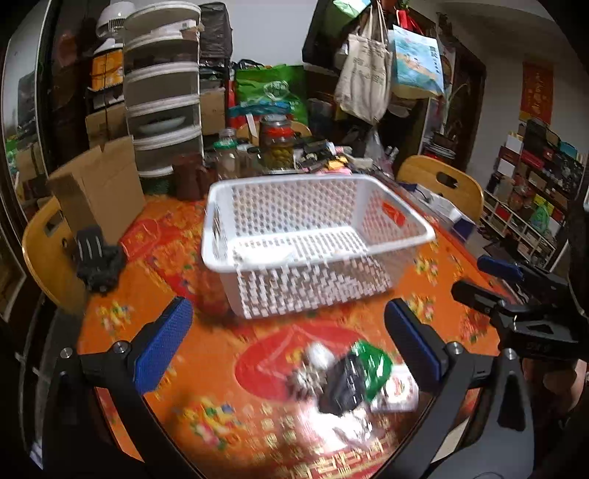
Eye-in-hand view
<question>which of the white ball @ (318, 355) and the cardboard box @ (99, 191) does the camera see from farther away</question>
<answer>the cardboard box</answer>
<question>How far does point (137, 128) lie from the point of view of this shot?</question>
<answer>49.2 cm</answer>
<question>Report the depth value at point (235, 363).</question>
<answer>24.5 cm</answer>
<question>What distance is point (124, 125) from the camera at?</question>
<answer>74.9 cm</answer>
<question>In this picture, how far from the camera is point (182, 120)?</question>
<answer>55.7 cm</answer>
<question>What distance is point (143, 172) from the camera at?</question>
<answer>55.4 cm</answer>
